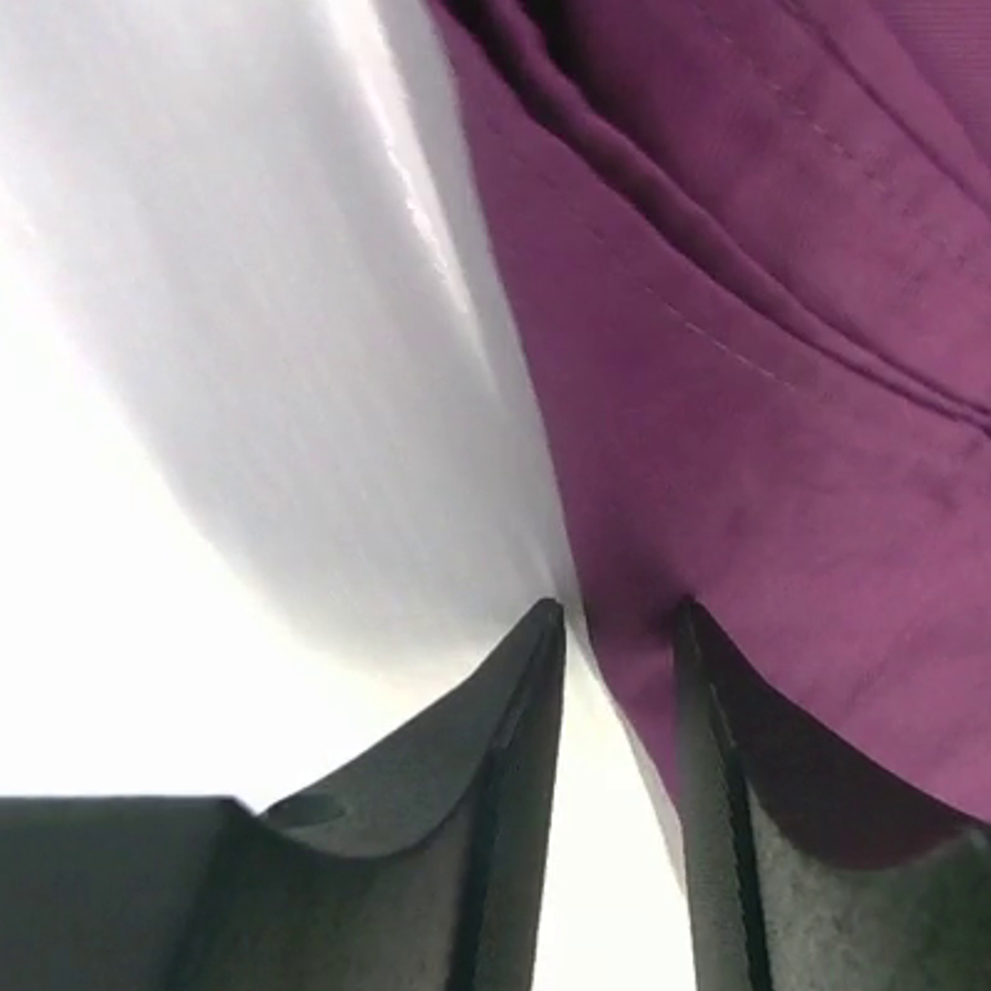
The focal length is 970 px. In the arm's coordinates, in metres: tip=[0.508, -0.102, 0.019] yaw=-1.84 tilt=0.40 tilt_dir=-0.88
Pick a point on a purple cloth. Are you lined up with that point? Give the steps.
Purple cloth: at (945, 224)
Going straight down, the gripper lands at: (614, 608)
Offset right in the image ≈ 0.045 m
Offset up in the image ≈ 0.057 m
Image right, in the arm's axes = (cos(yaw), sin(yaw)) = (cos(-1.84), sin(-1.84)) = (-0.266, -0.964)
Image up, in the arm's axes = (-sin(yaw), cos(yaw)) = (0.964, -0.266)
Move = offset right × image right + offset up × image up = 0.045 × (-0.266, -0.964) + 0.057 × (0.964, -0.266) = (0.043, -0.059) m
New position = tip + move = (0.508, -0.102) + (0.043, -0.059) = (0.551, -0.161) m
Length of the move = √(0.043² + (-0.059)²) = 0.073 m
Lined up (within 0.02 m)? 0.073 ≥ 0.02, so no
